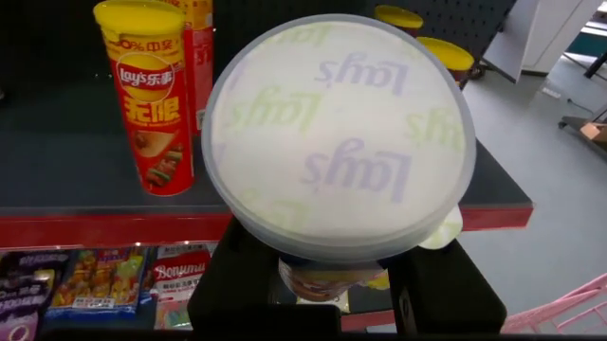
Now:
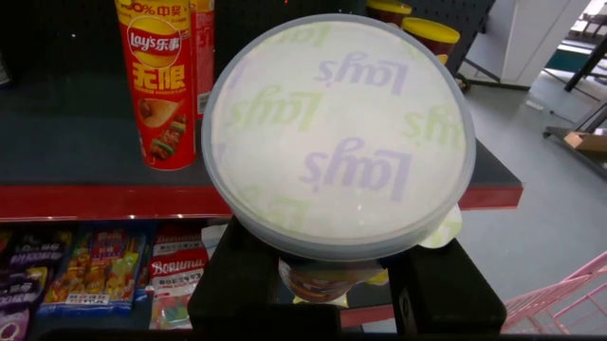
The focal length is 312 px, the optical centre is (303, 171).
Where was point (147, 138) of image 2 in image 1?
[143, 167]
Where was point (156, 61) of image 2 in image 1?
[147, 95]
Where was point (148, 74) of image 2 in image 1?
[140, 108]
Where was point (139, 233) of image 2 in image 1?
hidden
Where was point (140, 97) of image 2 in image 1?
[134, 129]
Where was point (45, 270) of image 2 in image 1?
[53, 273]
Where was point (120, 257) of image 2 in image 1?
[125, 260]
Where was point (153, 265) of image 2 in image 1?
[157, 269]
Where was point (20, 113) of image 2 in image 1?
[17, 130]
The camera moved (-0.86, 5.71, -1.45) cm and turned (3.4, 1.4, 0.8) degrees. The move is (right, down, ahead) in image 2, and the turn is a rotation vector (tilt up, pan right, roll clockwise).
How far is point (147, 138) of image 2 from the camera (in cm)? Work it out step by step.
Match in image 1: (143, 167)
Lens distortion: small
Without the rotation = (143, 167) rotated by (-3.4, -1.4, -0.8) degrees = (133, 188)
Shift in y = 188 - 138 = 50 px
Pixels from centre = 188 - 171 = 17 px
Depth = (focal length × move down - pixels from centre × move ahead) / shift = (312 × 5.71 - 17 × (-1.45)) / 50 = (1781.52 - (-24.65)) / 50 = 1806.17 / 50 = 36.1 cm
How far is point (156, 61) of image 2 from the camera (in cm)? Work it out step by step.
Match in image 1: (147, 95)
Lens distortion: small
Without the rotation = (147, 95) rotated by (-3.4, -1.4, -0.8) degrees = (138, 116)
Shift in y = 116 - 61 = 55 px
Pixels from centre = 116 - 171 = -55 px
Depth = (focal length × move down - pixels from centre × move ahead) / shift = (312 × 5.71 - (-55) × (-1.45)) / 55 = (1781.52 - 79.75) / 55 = 1701.77 / 55 = 30.9 cm
